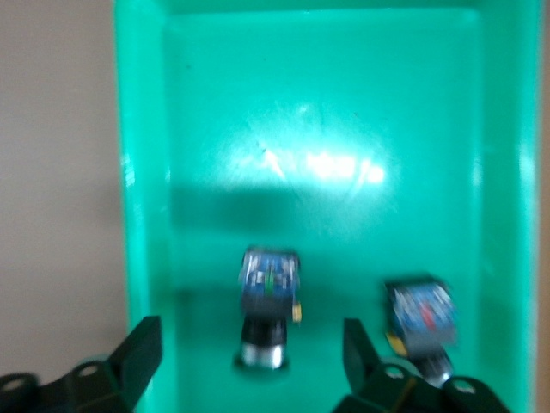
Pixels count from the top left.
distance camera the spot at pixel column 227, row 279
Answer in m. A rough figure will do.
0.23 m
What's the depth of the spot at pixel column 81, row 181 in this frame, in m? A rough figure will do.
0.23 m
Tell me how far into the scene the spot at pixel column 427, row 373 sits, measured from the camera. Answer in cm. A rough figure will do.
21 cm
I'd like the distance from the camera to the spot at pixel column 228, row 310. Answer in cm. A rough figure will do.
23 cm
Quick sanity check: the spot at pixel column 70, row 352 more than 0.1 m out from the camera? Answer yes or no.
yes
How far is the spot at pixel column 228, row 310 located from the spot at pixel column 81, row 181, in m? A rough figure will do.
0.14 m
